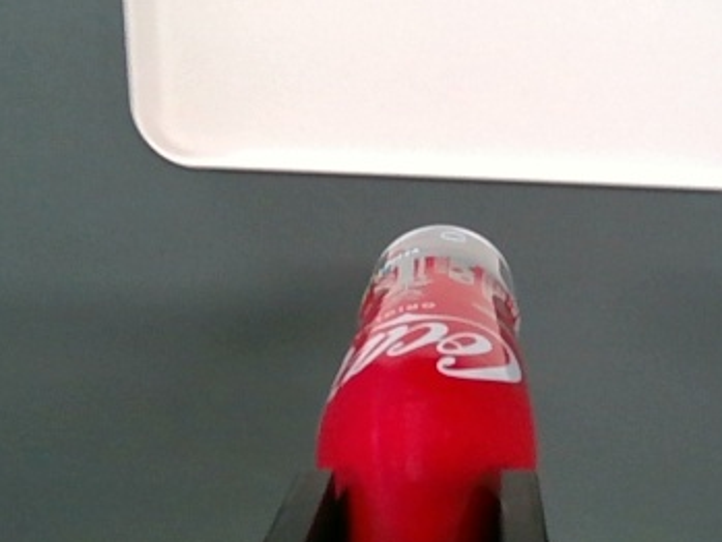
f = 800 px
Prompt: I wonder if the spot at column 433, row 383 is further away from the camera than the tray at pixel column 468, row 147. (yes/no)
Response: no

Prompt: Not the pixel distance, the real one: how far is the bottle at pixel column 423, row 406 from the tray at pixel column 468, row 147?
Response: It's about 332 millimeters.

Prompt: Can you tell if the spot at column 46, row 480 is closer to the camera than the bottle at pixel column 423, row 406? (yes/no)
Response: no

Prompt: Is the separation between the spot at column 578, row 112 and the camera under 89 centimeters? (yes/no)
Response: yes

